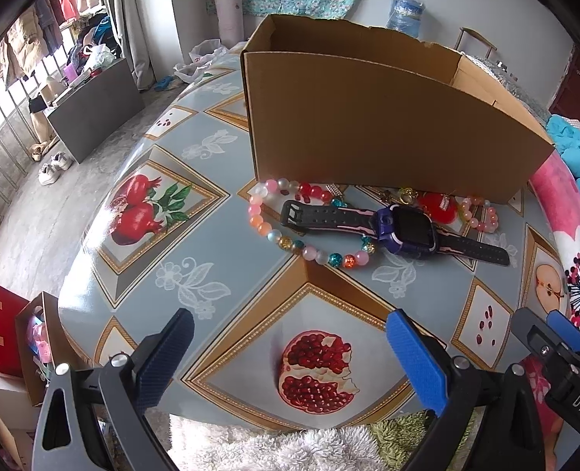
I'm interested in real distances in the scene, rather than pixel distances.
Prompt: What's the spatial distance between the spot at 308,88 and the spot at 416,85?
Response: Around 0.068 m

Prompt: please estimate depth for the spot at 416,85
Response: Around 0.110 m

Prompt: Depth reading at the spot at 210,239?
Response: Around 0.178 m

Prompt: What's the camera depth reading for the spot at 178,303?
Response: Around 0.152 m

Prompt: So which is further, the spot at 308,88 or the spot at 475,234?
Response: The spot at 475,234

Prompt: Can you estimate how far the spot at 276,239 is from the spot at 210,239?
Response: Around 0.053 m

